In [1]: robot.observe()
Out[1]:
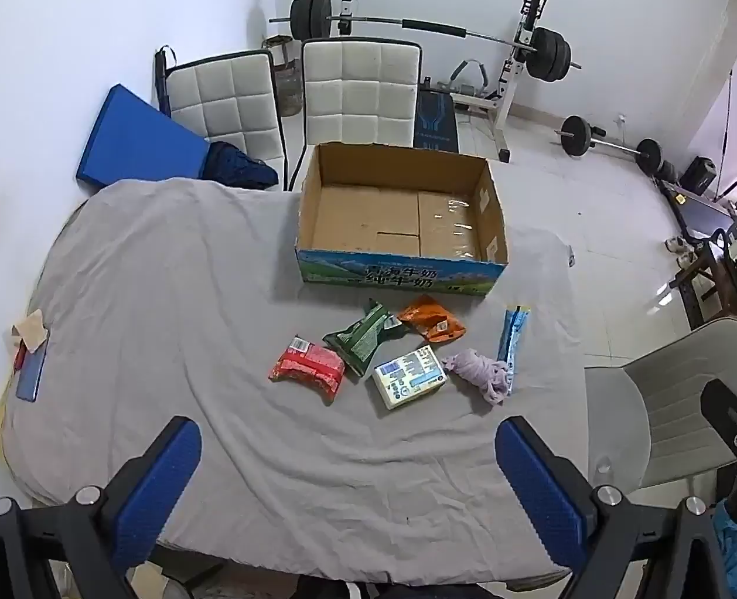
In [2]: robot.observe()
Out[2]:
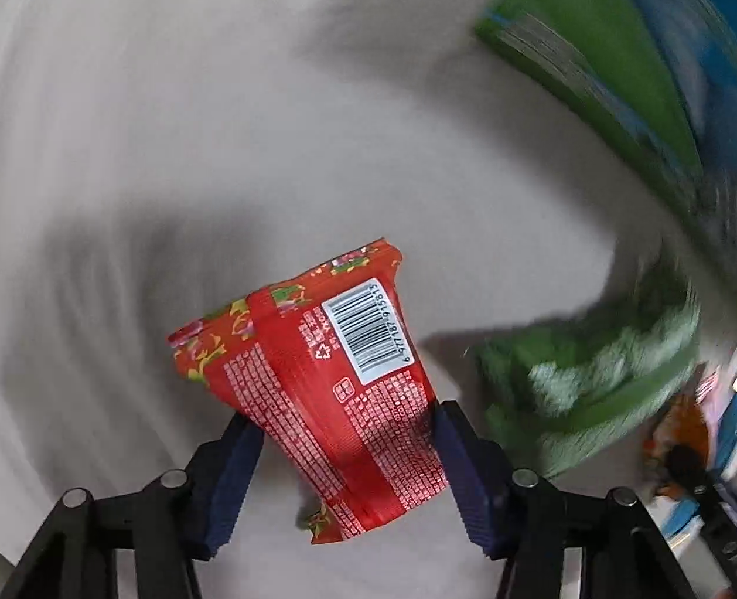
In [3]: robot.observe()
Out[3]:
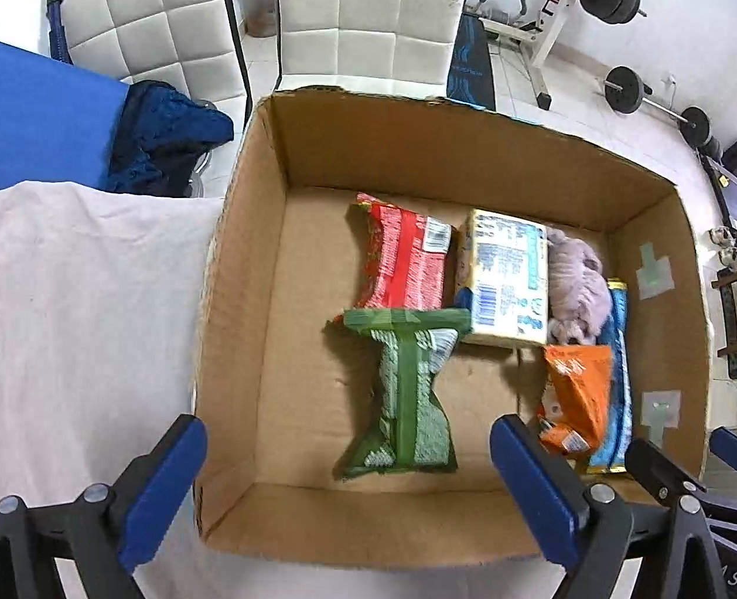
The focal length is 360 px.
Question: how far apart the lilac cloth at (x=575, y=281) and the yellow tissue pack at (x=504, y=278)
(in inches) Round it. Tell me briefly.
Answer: About 3 inches, straight-line.

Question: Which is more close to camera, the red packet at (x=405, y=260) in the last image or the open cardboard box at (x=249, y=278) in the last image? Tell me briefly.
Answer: Should be the open cardboard box.

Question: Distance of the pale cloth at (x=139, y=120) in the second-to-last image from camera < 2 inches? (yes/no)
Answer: no

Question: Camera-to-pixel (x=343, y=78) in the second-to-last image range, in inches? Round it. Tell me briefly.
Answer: 5 inches from the camera.

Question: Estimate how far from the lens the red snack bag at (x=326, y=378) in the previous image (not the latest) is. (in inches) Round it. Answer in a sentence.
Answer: It's roughly 4 inches from the lens.

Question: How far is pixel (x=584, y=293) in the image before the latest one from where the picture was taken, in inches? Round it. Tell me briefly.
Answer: About 6 inches from the camera.

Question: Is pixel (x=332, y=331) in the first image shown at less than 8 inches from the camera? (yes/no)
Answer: no

